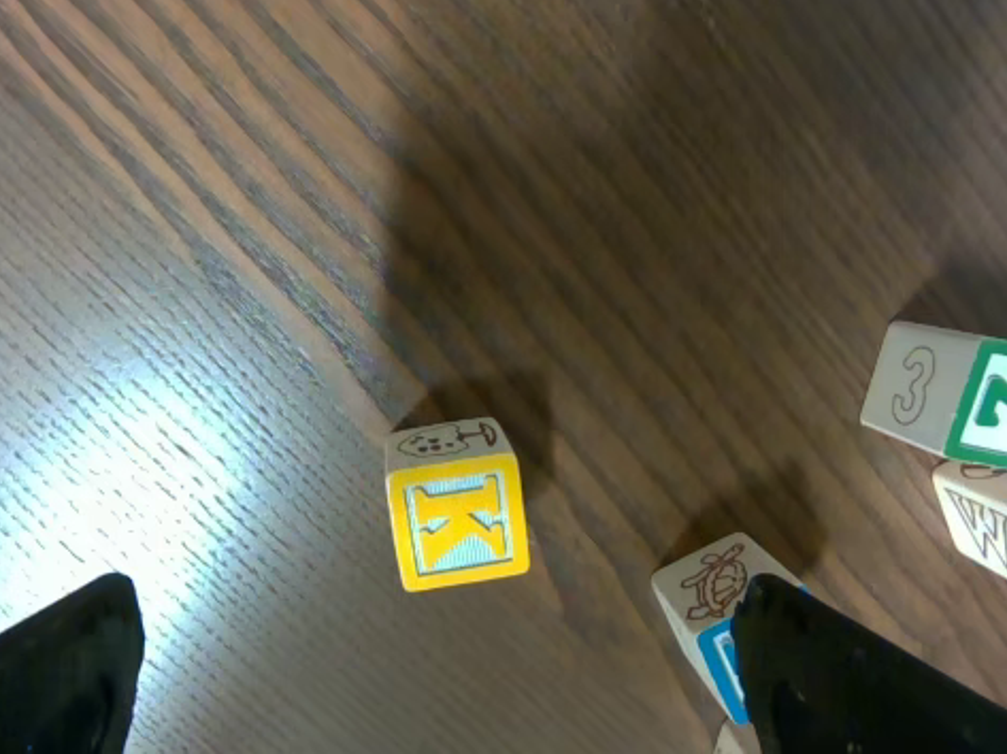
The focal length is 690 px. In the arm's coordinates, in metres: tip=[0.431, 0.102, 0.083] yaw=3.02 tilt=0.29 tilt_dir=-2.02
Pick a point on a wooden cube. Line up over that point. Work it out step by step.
Wooden cube: pixel (454, 484)
Going straight down, the gripper lands at: (402, 475)
Error right in the picture ≈ 0.011 m
Error up in the picture ≈ -0.002 m
Picture right, in the arm's axes = (cos(yaw), sin(yaw)) = (cos(3.02), sin(3.02)) = (-0.993, 0.121)
Picture up, in the arm's axes = (-sin(yaw), cos(yaw)) = (-0.121, -0.993)
Move = error right * picture right + error up * picture up = 0.011 * (-0.993, 0.121) + (-0.002) * (-0.121, -0.993) = (-0.011, 0.003) m
Goal = tip + move = (0.431, 0.102) + (-0.011, 0.003) = (0.420, 0.105) m
Distance to move = sqrt((-0.011)^2 + 0.003^2) = 0.011 m
Lined up to begin with (within 0.02 m)? 0.011 < 0.02, so yes
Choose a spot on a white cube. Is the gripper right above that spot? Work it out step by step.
White cube: pixel (699, 584)
Going straight down, the gripper lands at: (402, 475)
Error right in the picture ≈ 0.080 m
Error up in the picture ≈ -0.038 m
Picture right, in the arm's axes = (cos(yaw), sin(yaw)) = (cos(3.02), sin(3.02)) = (-0.993, 0.121)
Picture up, in the arm's axes = (-sin(yaw), cos(yaw)) = (-0.121, -0.993)
Move = error right * picture right + error up * picture up = 0.080 * (-0.993, 0.121) + (-0.038) * (-0.121, -0.993) = (-0.075, 0.047) m
Goal = tip + move = (0.431, 0.102) + (-0.075, 0.047) = (0.356, 0.149) m
Distance to move = sqrt((-0.075)^2 + 0.047^2) = 0.089 m
Lined up (within 0.02 m)? 0.089 >= 0.02, so no
